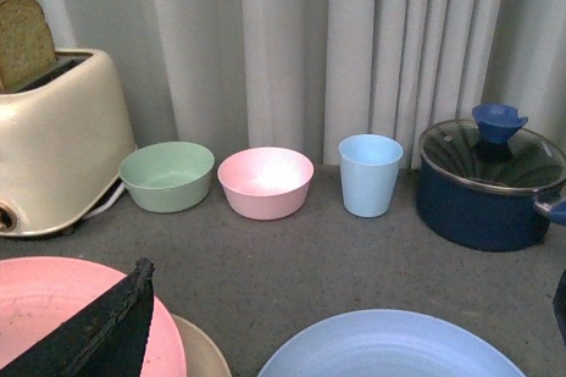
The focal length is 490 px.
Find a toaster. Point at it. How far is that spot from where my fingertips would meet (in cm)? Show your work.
Where the fingertips would meet: pixel (348, 283), depth: about 10.0 cm
Toaster: pixel (34, 155), depth: about 48.8 cm
Forward = object depth - fingertip depth = 48.8 - 10.0 = 38.8 cm
Right of the fingertips: about -28.7 cm
Down from the fingertips: about -4.2 cm
Distance = sqrt(forward^2 + right^2 + down^2) = sqrt(38.8^2 + (-28.7)^2 + (-4.2)^2) = 48.4 cm
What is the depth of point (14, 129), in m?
0.467
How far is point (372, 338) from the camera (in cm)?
41.3
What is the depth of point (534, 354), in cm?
41.4
